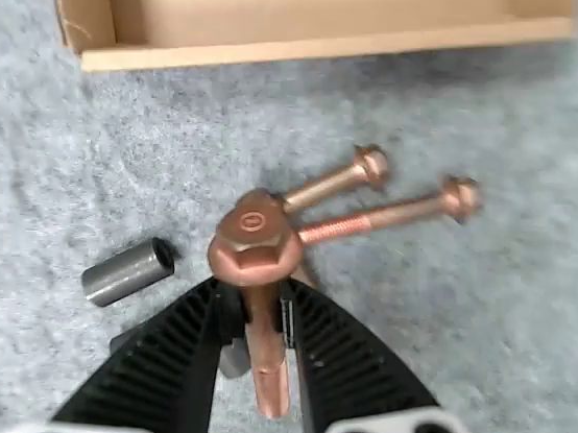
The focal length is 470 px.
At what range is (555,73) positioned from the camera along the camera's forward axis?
197 millimetres

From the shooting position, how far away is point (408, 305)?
0.224 meters

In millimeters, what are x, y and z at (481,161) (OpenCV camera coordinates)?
(82, -24, 206)

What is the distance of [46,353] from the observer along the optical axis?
21.6cm

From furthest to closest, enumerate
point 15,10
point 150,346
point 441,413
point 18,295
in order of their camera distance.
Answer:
point 18,295
point 15,10
point 150,346
point 441,413

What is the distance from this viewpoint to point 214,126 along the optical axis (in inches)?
7.61

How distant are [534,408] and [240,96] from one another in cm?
21.2

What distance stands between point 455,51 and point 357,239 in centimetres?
8.7

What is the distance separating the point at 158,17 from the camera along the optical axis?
177mm

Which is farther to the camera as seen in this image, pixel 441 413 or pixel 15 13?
pixel 15 13

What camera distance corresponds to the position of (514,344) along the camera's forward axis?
233 mm

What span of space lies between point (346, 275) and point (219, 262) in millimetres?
109

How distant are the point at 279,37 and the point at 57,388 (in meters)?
0.188

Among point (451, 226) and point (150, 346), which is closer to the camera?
point (150, 346)

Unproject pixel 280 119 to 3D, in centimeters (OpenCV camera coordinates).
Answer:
(-0.4, -4.0, 19.5)

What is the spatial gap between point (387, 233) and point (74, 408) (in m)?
0.156

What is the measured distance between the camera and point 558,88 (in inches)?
7.84

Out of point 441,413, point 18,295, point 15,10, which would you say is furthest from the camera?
point 18,295

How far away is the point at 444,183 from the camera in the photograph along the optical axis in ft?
0.643

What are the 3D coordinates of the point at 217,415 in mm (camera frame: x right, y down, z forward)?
(-35, 98, 235)

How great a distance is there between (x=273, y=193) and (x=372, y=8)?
82 millimetres

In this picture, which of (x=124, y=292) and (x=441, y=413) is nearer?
(x=441, y=413)

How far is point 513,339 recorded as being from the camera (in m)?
0.233
